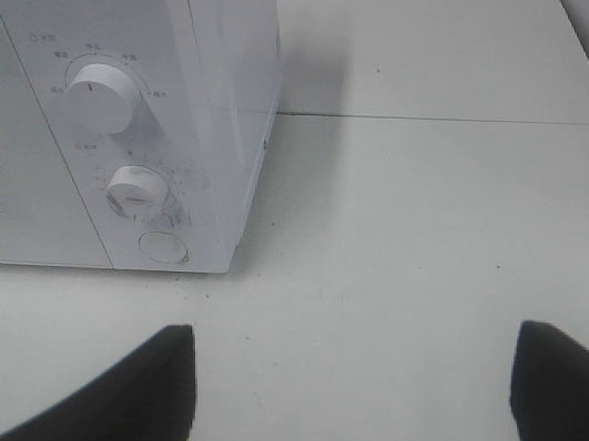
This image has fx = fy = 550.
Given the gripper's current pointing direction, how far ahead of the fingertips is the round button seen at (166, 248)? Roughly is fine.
11 inches.
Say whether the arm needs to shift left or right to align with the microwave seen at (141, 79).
Left.
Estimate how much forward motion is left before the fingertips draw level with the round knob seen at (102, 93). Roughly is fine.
8 inches.
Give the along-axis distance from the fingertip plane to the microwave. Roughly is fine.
9 inches.
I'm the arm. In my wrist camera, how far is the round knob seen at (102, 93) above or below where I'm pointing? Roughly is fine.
Up: 1 inch.
